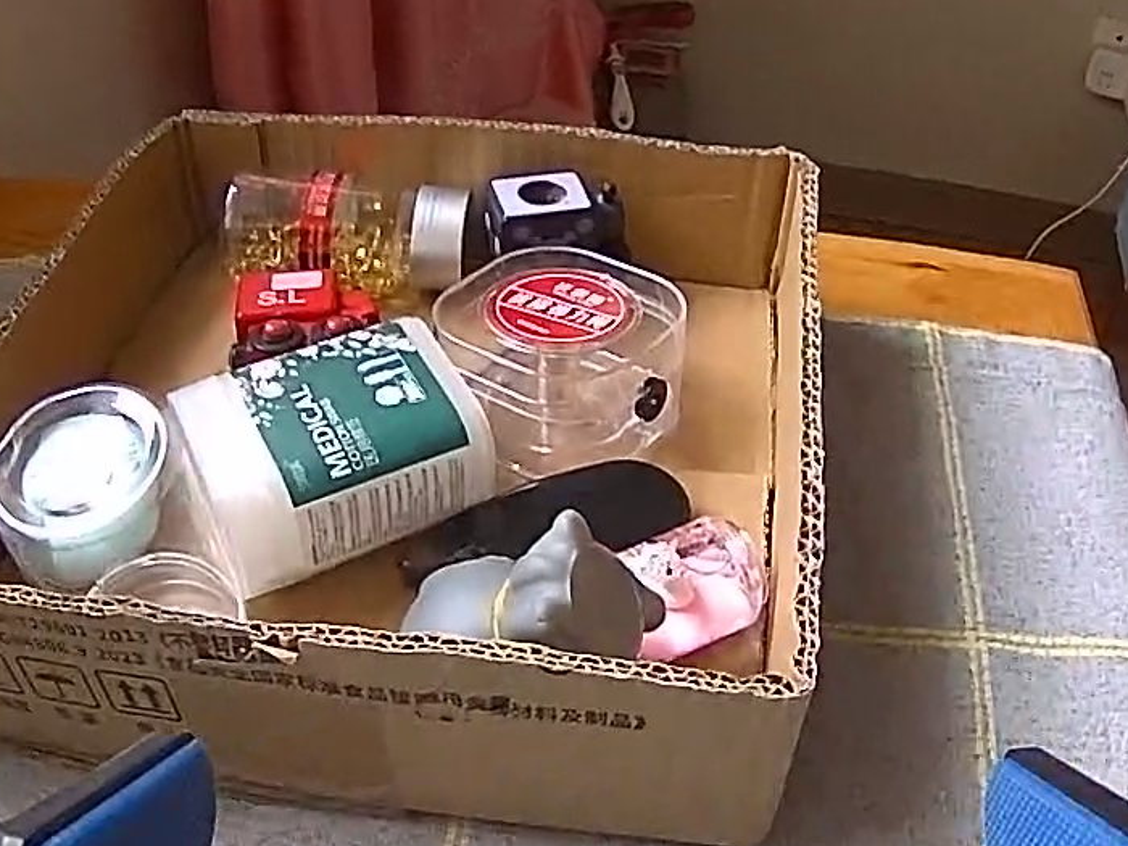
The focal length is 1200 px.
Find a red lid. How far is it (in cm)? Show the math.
Position in the image: (556, 308)
Edges: (484, 309), (634, 309)
Span in the image = 634 - 484 = 150 px
Actual span ≈ 4.7 cm
Depth = focal length × actual span / span in the image = 1200 × 4.7 / 150 = 37.6 cm
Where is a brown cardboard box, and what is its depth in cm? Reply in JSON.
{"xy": [389, 738], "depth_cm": 28.0}
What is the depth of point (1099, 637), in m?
0.37
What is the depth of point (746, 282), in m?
0.47
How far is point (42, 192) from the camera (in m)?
0.53
